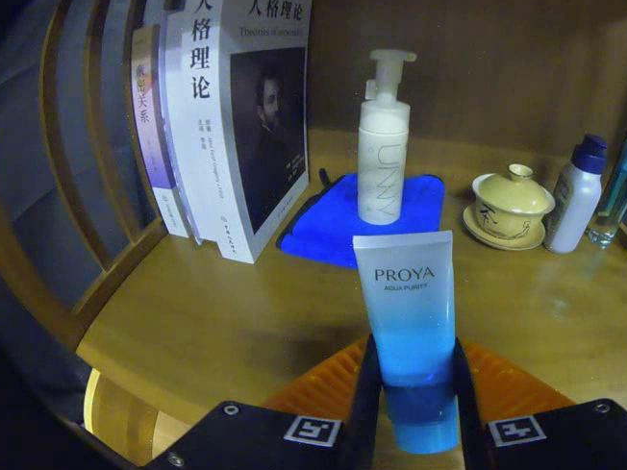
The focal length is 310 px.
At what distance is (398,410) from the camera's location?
0.12m

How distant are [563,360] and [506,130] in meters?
0.28

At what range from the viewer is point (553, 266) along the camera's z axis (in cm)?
23.2

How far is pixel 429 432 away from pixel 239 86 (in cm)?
26.4

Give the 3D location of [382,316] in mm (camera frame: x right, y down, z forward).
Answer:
(26, 39, 124)

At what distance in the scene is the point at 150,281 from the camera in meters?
0.27

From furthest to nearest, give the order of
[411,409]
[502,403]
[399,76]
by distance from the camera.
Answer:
1. [399,76]
2. [411,409]
3. [502,403]

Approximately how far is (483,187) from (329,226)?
5.79 inches

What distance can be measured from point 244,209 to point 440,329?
188 mm

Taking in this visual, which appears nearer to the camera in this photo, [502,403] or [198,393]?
[502,403]

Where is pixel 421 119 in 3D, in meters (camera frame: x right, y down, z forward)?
(0.112, -0.146, 0.308)

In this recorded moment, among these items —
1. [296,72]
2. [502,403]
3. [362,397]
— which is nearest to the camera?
[502,403]

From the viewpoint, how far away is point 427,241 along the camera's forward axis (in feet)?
0.37

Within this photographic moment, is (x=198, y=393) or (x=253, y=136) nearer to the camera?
(x=198, y=393)

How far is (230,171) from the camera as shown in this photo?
0.22 m

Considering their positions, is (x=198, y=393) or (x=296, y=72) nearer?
(x=198, y=393)

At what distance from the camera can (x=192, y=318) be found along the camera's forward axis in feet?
0.76

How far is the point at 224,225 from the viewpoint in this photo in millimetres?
260

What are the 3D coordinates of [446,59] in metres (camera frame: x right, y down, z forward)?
(0.123, -0.209, 0.254)

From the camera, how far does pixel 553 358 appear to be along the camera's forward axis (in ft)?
0.52

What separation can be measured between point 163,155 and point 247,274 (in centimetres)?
14.1

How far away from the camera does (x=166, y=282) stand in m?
0.27

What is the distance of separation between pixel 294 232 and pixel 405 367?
7.24 inches
